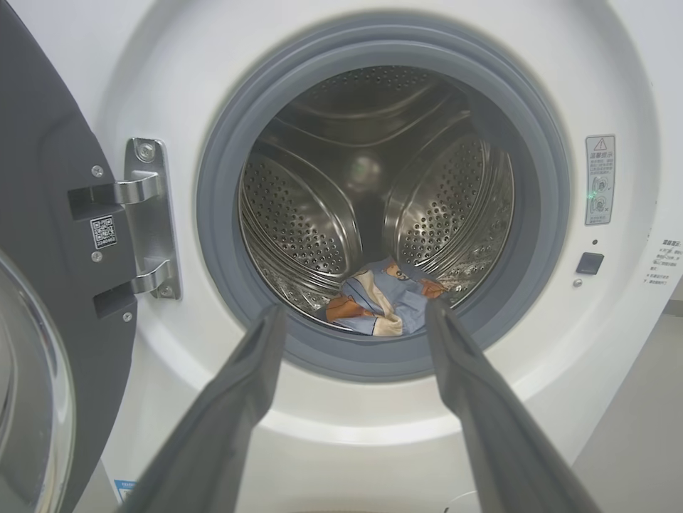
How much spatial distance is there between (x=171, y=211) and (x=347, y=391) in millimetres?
255

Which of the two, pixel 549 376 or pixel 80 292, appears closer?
pixel 80 292

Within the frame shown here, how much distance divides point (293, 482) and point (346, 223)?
393 mm

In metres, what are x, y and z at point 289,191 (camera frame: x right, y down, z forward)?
(-0.087, -0.110, 0.590)

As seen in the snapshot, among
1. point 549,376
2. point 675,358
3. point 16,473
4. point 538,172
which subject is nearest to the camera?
point 16,473

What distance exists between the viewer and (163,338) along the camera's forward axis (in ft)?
1.112

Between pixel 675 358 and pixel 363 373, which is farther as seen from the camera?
pixel 675 358

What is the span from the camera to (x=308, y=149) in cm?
55.8

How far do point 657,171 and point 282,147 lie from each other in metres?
0.474

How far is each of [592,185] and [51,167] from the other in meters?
0.389

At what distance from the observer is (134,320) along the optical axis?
0.916ft

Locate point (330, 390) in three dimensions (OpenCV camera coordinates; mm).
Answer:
(-11, 147, 382)

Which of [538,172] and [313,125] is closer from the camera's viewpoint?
[538,172]

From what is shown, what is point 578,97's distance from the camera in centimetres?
24.8

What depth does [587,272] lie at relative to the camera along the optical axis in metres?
0.318

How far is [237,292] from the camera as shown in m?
0.325

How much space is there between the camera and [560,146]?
0.864ft

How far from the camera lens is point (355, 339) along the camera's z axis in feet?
1.385

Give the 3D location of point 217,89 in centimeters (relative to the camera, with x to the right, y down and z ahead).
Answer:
(-8.9, -12.0, 24.9)

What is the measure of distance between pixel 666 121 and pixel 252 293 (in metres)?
0.377

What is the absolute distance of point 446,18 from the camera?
22.6 centimetres

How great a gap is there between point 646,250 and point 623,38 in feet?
0.599

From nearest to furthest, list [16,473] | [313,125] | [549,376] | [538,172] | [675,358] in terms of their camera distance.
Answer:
[16,473], [538,172], [549,376], [313,125], [675,358]
